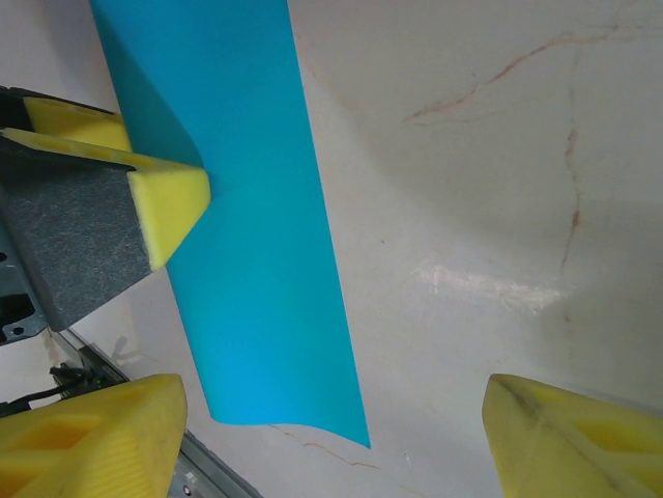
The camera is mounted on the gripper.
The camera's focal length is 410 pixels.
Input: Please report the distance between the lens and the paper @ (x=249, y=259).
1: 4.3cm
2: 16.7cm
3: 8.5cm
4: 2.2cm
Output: 2
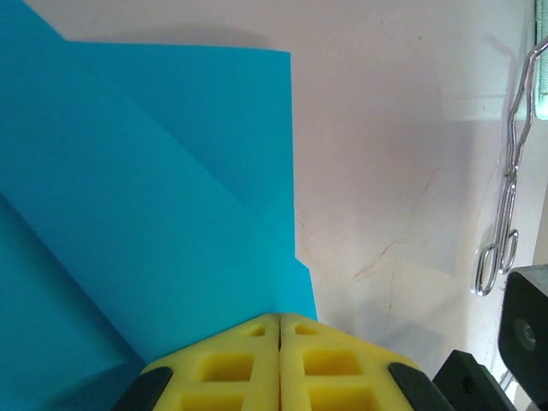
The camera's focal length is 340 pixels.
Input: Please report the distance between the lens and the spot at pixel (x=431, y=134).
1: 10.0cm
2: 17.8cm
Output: 2
